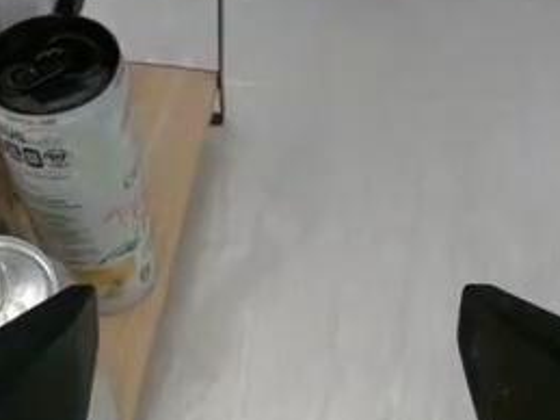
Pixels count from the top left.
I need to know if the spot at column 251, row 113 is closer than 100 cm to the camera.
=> yes
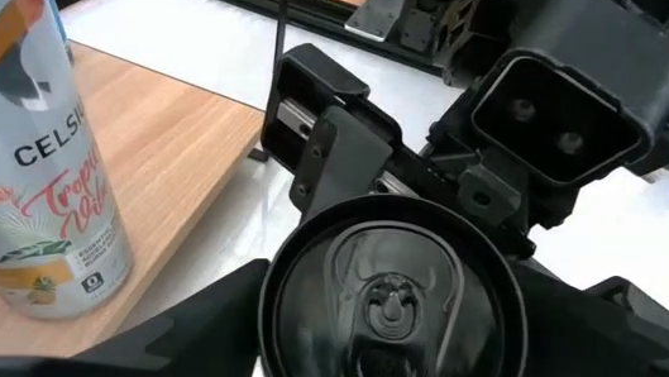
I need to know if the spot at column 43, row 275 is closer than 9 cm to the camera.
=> no
